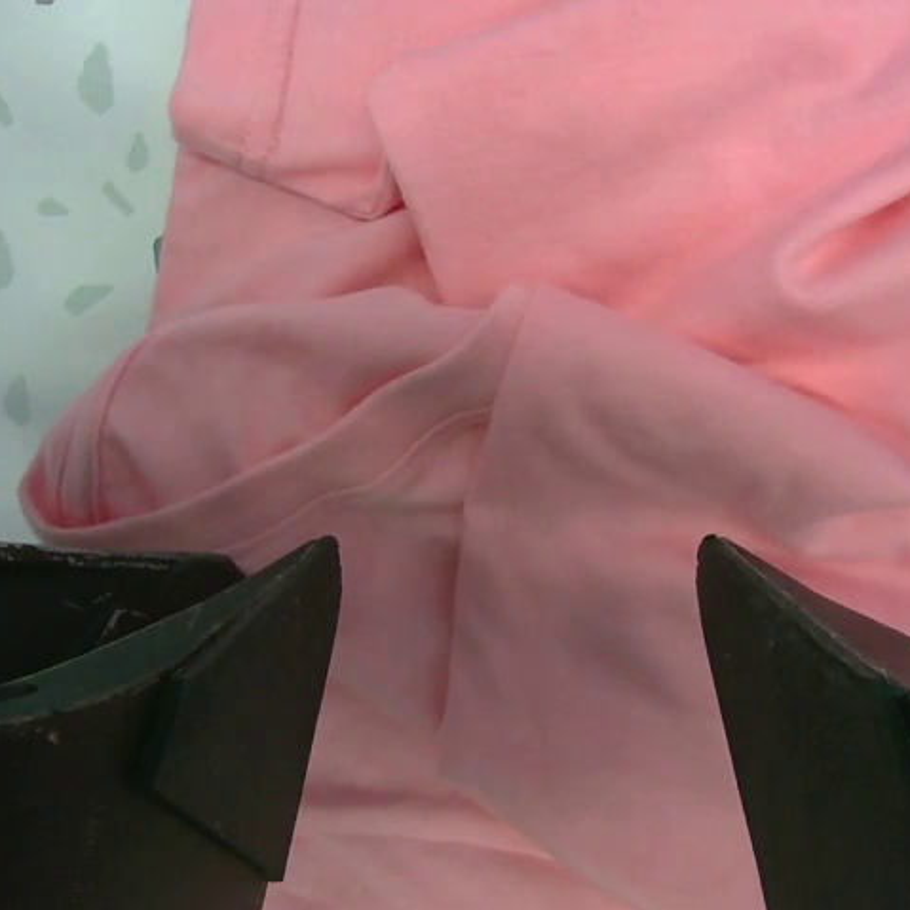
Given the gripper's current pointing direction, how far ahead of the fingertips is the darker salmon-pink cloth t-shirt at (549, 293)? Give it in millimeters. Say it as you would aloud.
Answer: Forty-two millimetres.
